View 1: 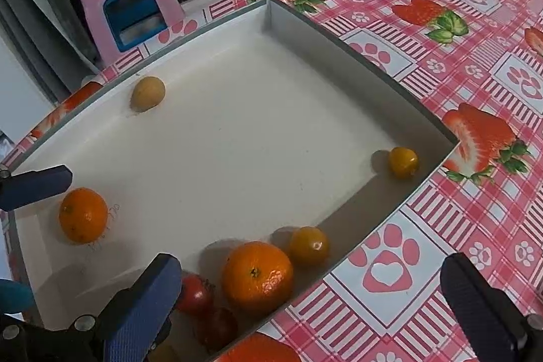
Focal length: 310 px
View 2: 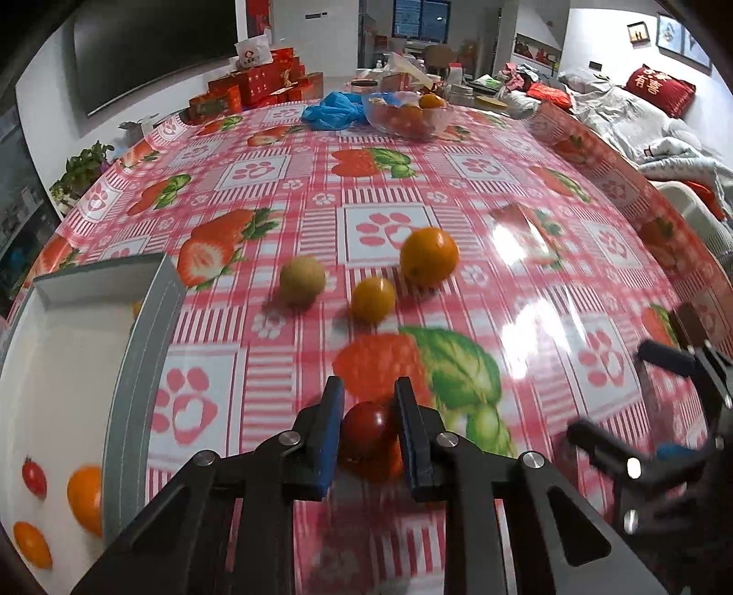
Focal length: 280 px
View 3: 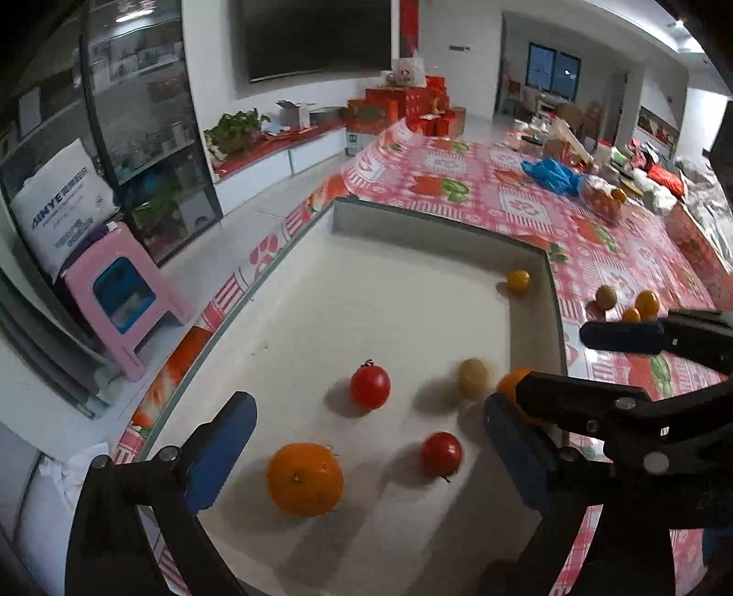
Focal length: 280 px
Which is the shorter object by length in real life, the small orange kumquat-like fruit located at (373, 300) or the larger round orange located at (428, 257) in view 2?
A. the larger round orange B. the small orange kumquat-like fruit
B

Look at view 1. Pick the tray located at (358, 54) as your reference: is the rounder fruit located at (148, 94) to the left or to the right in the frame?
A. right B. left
B

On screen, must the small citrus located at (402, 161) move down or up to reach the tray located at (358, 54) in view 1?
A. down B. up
B

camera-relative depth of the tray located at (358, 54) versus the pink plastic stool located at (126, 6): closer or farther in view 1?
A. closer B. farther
A

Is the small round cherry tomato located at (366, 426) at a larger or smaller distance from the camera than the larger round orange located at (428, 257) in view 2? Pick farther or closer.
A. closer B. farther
A

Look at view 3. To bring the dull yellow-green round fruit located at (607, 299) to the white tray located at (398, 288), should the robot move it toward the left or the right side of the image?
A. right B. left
B

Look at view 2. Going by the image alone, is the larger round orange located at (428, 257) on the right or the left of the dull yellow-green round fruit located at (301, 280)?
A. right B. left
A

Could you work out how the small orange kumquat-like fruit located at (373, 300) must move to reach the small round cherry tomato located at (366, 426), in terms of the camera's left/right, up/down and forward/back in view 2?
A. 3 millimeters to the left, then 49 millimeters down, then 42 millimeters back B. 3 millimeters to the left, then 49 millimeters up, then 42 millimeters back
A

